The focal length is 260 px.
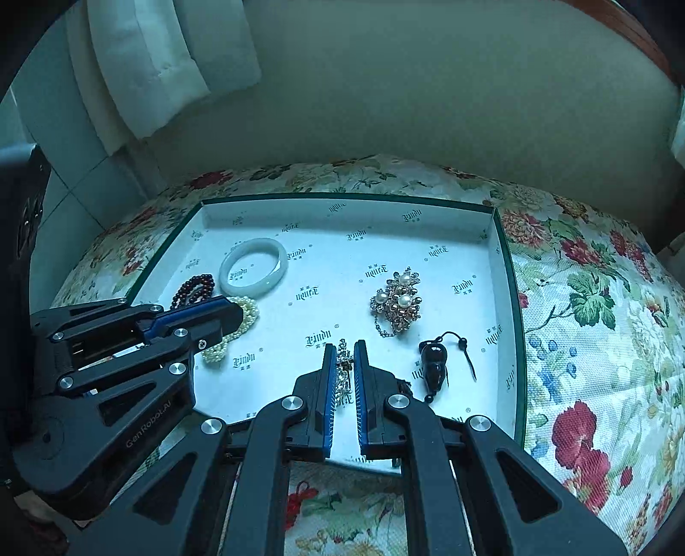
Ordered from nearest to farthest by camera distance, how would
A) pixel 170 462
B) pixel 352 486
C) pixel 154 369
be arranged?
1. pixel 170 462
2. pixel 154 369
3. pixel 352 486

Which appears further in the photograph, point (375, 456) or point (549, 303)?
point (549, 303)

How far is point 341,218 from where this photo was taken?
10.11 inches

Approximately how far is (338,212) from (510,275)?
169mm

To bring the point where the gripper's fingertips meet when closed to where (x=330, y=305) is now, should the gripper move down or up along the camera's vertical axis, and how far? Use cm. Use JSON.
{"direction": "up", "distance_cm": 2.2}

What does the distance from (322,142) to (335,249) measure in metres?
0.29

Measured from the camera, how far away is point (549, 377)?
0.459 feet

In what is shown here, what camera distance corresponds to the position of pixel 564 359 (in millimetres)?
144

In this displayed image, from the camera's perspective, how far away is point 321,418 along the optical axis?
7.6 centimetres

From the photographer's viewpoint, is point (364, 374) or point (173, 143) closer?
point (364, 374)

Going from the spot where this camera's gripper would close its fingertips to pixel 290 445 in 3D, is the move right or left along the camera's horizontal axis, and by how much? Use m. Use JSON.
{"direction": "left", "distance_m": 0.017}

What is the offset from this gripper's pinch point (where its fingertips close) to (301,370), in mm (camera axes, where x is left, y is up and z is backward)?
(32, -21, -44)

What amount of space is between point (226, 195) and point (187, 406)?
1.290ft

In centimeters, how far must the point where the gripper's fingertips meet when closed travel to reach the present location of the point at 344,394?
4.4

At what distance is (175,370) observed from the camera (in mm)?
81

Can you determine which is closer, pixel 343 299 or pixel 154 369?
pixel 154 369

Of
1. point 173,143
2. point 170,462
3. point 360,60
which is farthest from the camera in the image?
point 173,143

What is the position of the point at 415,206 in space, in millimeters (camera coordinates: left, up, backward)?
(-63, 72, -226)

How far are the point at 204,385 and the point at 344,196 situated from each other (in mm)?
207

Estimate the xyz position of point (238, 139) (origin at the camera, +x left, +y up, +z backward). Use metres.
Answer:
(0.217, 0.298, -0.442)

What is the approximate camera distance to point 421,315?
0.19 metres

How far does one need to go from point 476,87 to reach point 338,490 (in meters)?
0.50

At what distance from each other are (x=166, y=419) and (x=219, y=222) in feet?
0.91

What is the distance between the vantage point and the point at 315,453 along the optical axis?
0.214ft

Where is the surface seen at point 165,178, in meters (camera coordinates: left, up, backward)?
(0.523, 0.313, -0.584)

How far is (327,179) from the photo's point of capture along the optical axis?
13.06 inches

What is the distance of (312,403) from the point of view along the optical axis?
3.23 inches
